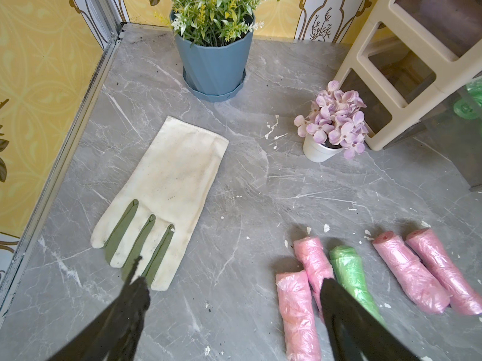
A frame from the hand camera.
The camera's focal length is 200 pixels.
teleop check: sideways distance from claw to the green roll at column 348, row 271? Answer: right by 15.8 cm
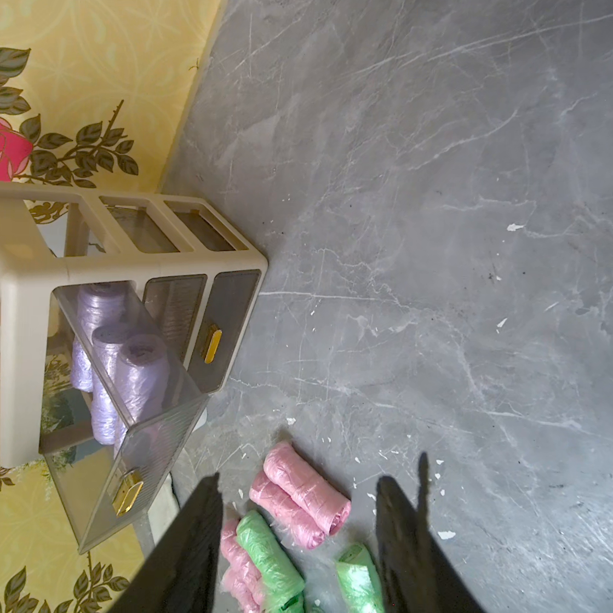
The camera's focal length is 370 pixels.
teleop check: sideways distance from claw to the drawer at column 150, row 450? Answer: left by 10.5 cm
